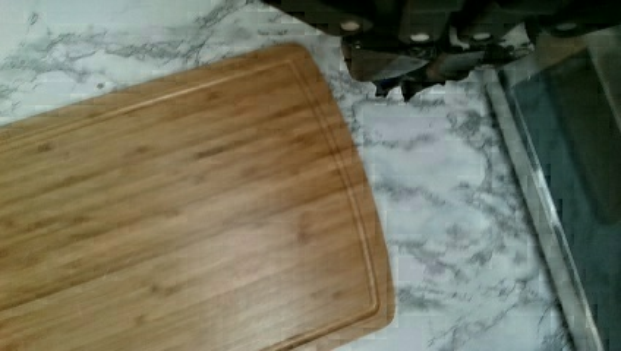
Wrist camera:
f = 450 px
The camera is 455 mm above the countertop.
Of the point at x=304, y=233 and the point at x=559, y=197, the point at x=304, y=233 is lower.
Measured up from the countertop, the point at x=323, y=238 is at 19 mm.
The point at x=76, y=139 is 18 mm above the countertop.
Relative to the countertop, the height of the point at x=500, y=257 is 0 mm.
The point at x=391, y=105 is 0 mm above the countertop.
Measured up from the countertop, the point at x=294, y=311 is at 19 mm.
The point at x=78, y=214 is 19 mm above the countertop.
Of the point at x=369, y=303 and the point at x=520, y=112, the point at x=520, y=112 is higher.
